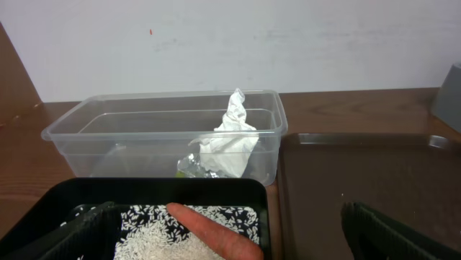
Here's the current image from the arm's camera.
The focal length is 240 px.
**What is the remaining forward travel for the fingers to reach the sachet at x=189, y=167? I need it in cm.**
19.0 centimetres

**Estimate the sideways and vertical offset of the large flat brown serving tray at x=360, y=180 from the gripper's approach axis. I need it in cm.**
right: 18.4 centimetres, then down: 13.9 centimetres

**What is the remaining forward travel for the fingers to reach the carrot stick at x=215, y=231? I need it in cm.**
10.5 centimetres

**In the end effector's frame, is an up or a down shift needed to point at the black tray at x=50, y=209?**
down

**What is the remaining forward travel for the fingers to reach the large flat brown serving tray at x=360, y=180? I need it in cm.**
19.8 centimetres

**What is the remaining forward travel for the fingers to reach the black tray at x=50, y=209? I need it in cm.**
14.1 centimetres

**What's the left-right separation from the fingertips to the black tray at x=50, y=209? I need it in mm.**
left: 224 millimetres

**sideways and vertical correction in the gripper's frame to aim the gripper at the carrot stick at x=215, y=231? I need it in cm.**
left: 1.7 centimetres, then down: 13.3 centimetres

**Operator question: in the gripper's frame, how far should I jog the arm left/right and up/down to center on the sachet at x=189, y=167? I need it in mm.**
left: 58 millimetres, then down: 112 millimetres

